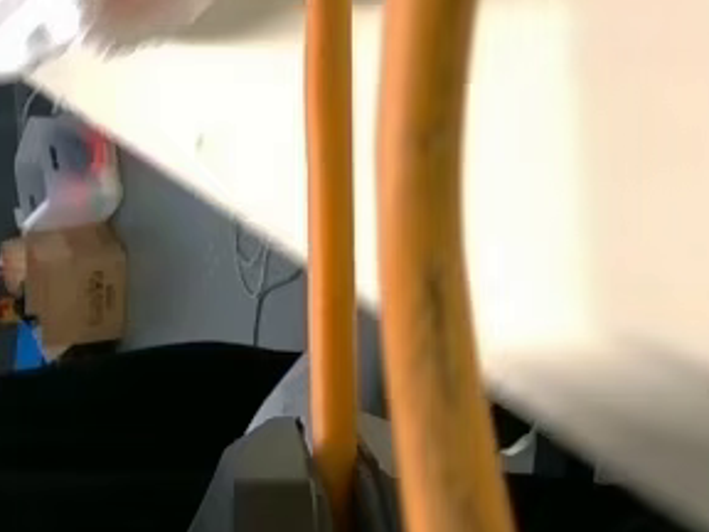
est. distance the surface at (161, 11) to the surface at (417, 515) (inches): 5.6
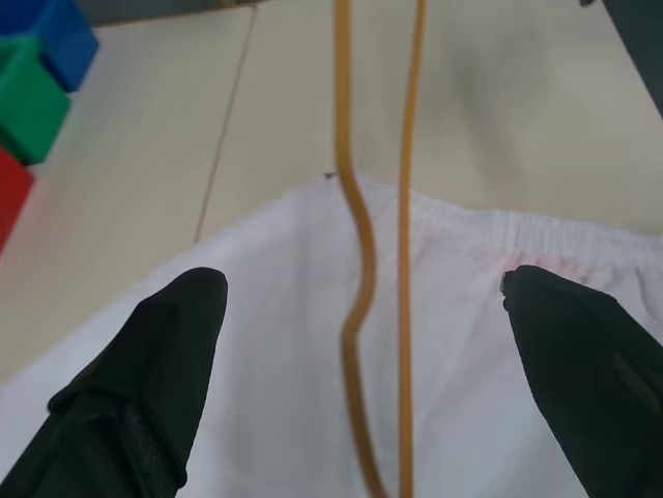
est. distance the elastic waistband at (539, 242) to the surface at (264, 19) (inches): 16.6
